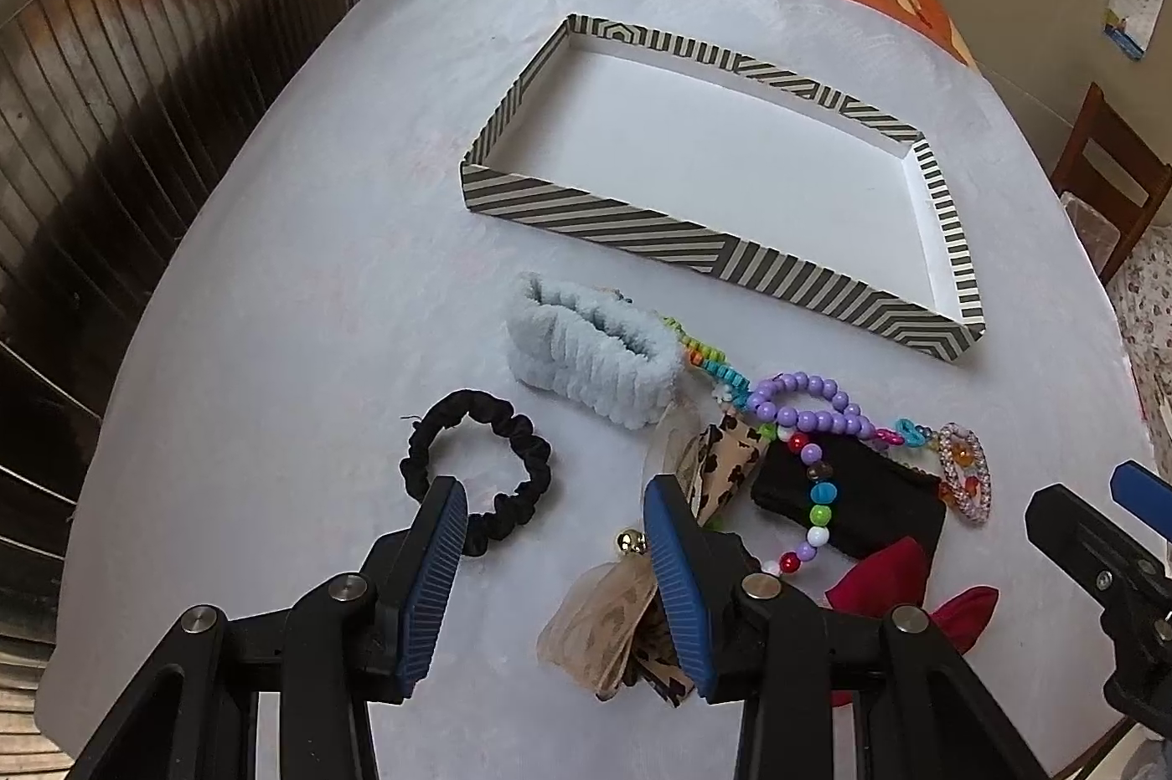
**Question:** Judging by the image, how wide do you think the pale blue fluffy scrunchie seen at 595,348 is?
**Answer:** About 5.1 cm.

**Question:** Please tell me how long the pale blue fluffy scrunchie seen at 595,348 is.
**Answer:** About 7.6 cm.

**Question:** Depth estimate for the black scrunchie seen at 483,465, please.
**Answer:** About 22.0 cm.

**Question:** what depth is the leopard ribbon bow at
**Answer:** About 16.6 cm.

